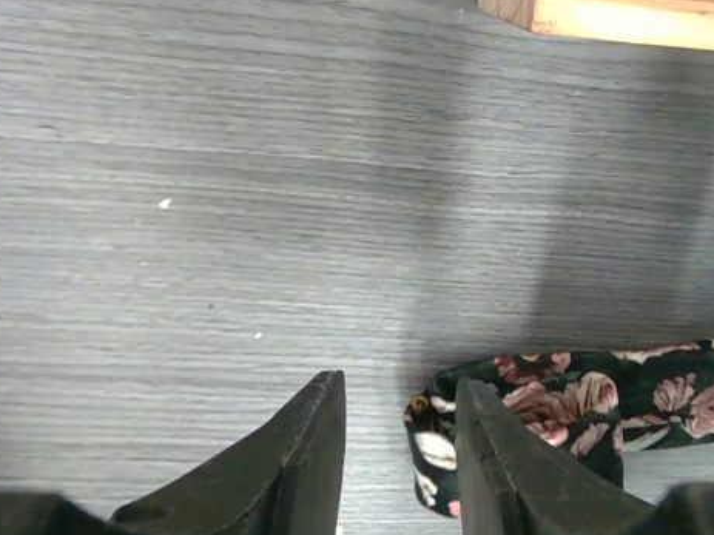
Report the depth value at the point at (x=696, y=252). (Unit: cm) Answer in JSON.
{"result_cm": 19.1}
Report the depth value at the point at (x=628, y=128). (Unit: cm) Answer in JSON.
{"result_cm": 17.5}
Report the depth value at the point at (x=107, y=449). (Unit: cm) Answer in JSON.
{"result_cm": 21.1}
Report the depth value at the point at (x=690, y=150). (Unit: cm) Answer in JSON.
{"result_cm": 17.8}
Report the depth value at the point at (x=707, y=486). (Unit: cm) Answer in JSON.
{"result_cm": 3.4}
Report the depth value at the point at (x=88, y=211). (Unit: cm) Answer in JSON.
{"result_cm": 17.8}
